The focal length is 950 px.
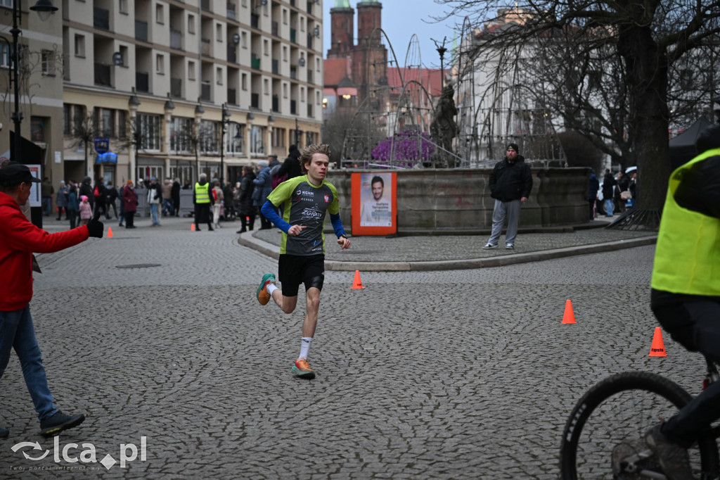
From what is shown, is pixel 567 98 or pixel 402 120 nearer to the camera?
pixel 402 120

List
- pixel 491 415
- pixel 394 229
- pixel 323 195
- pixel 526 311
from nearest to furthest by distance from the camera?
pixel 491 415
pixel 323 195
pixel 526 311
pixel 394 229

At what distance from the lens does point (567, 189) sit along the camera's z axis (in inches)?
938

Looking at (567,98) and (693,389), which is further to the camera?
(567,98)

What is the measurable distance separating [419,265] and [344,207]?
8207mm

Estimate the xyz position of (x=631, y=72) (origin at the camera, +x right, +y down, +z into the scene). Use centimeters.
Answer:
(655, -405, 2302)

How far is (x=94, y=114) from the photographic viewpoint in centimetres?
4691

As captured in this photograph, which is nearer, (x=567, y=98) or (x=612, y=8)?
(x=612, y=8)

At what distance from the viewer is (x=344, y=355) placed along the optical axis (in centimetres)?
808

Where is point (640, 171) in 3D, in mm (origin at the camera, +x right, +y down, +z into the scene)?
(6809, -1666, 23141)

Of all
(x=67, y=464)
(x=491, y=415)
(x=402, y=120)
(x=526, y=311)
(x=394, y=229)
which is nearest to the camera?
(x=67, y=464)

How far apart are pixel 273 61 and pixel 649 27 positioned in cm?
5535

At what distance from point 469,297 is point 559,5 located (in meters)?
11.6

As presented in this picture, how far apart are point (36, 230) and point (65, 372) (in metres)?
2.24

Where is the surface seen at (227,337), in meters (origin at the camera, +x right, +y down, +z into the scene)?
(-1.26, 0.93, 9.08)

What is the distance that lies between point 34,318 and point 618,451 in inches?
319

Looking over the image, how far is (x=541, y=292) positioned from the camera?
40.0 ft

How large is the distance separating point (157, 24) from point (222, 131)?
9.76 metres

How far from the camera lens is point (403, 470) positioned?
15.8ft

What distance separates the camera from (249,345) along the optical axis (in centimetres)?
859

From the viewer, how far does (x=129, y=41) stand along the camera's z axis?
5288 centimetres

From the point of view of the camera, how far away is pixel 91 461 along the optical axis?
5.07 metres

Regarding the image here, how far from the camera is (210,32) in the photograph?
63125 millimetres
